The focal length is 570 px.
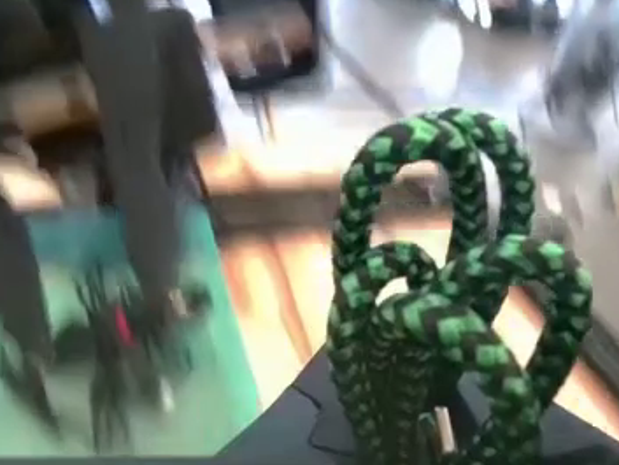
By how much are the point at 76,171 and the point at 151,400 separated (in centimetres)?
27.8

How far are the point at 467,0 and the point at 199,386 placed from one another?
4733 millimetres

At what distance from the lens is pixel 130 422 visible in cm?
41.0

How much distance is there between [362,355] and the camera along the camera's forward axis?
0.214ft

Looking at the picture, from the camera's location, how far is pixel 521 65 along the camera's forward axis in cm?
377.0

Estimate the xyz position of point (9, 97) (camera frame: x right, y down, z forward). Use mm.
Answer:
(-84, -38, 164)

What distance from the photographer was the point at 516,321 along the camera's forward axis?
53.3 cm

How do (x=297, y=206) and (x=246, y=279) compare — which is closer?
(x=246, y=279)

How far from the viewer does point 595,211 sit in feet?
7.844

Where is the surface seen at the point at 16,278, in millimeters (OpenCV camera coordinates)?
(-66, 10, 132)

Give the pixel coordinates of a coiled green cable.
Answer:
[446,297]

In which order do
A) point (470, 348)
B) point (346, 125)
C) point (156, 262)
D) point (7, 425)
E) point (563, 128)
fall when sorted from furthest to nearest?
1. point (563, 128)
2. point (346, 125)
3. point (7, 425)
4. point (156, 262)
5. point (470, 348)

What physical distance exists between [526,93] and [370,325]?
3.670 metres

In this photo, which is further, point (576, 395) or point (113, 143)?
point (576, 395)

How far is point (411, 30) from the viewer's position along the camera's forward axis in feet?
13.197

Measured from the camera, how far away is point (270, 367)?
0.465m

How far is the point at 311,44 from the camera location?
0.195 m

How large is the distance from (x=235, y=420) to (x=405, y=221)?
1.047 feet
